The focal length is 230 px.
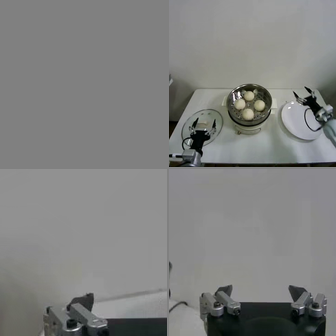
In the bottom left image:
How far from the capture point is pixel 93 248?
680mm

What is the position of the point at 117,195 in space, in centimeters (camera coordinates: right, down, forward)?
(9.6, -15.8, 61.6)

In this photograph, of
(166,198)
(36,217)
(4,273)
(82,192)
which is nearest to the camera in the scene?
(166,198)

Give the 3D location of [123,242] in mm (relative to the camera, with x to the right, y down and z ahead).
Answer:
(120, -30, 652)

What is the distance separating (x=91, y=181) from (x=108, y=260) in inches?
9.11

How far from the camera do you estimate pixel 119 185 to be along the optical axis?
607mm

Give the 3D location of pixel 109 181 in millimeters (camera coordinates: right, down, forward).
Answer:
(72, -194, 610)

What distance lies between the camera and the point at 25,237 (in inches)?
28.21

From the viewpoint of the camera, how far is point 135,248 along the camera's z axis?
25.63 inches

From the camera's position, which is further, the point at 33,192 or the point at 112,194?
the point at 33,192

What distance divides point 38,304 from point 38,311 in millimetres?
27

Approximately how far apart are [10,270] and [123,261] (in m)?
0.356

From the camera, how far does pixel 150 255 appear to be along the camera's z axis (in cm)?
64.6

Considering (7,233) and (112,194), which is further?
(7,233)

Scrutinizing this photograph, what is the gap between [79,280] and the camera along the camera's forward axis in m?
0.720

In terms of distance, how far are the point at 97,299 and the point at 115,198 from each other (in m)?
0.321

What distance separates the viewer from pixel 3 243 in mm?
738

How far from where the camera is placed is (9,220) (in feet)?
2.331

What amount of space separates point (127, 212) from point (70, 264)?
0.770 ft

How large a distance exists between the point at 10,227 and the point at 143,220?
0.391 metres

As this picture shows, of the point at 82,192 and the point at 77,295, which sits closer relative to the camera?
the point at 82,192

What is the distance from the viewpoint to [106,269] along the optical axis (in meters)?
0.690

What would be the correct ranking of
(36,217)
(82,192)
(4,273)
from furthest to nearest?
(4,273) → (36,217) → (82,192)
